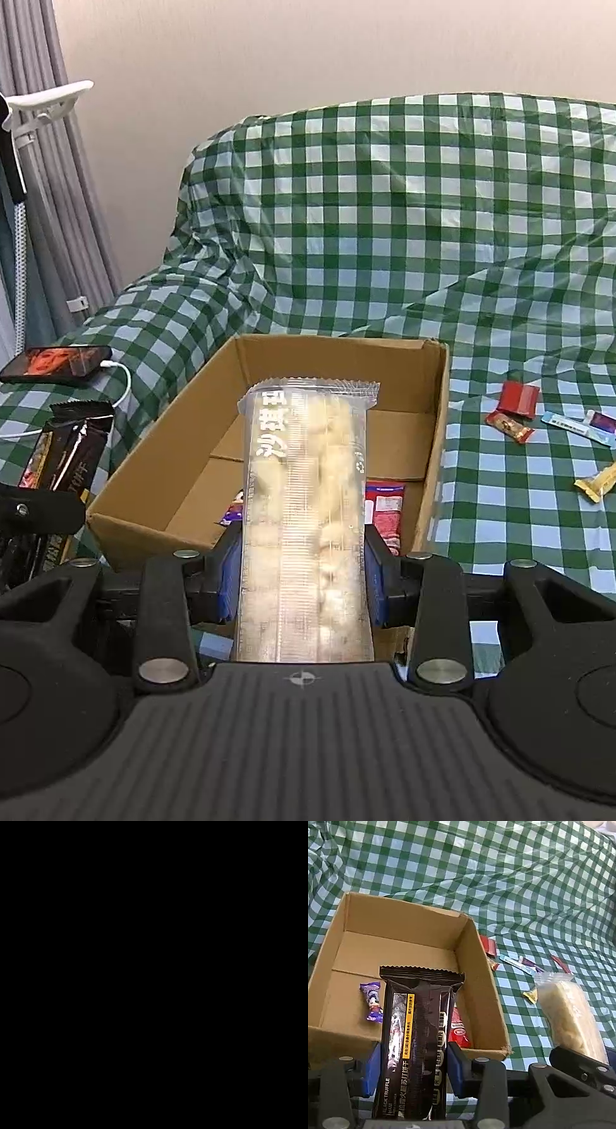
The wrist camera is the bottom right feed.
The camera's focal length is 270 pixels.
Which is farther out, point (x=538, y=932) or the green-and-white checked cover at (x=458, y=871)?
My answer is point (x=538, y=932).
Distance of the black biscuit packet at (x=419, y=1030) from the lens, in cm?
14.1 cm or so.
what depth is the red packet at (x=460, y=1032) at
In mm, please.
Maybe 438 mm.
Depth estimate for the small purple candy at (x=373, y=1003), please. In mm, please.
The small purple candy at (x=373, y=1003) sits about 403 mm away.
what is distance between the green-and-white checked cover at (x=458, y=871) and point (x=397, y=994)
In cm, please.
It's about 70.0 cm.
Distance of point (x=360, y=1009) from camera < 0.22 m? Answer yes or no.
No.
